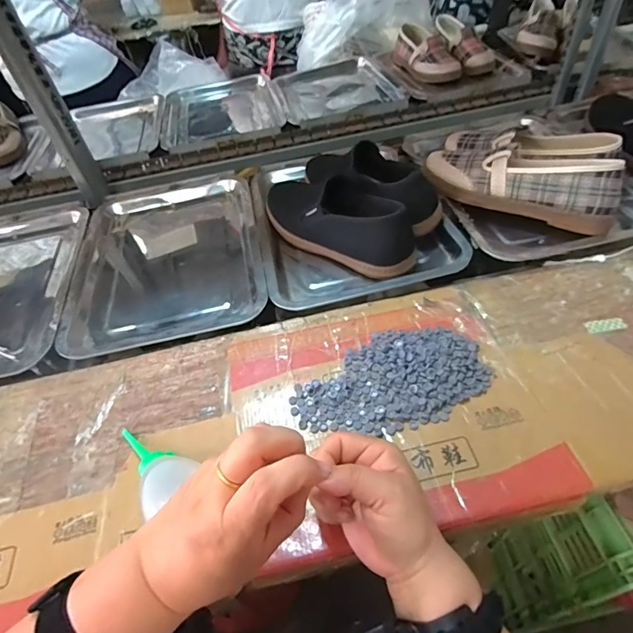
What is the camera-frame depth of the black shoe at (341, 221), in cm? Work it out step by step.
Opposite edges: (268, 192), (417, 253)
Real size across the view ≈ 22.2 cm
Size in the image = √((417 − 268)² + (253 − 192)²) = 161 px
Focal length ≈ 420 px
Distance from the camera = focal length × real size ÷ size in the image = 420 × 22.2 ÷ 161 = 57.9 cm
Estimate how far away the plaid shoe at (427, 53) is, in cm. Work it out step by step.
Opposite edges: (396, 40), (462, 72)
Real size across the view ≈ 17.5 cm
Size in the image = √((462 − 396)² + (72 − 40)²) = 73 px
Distance from the camera = focal length × real size ÷ size in the image = 420 × 17.5 ÷ 73 = 100.7 cm
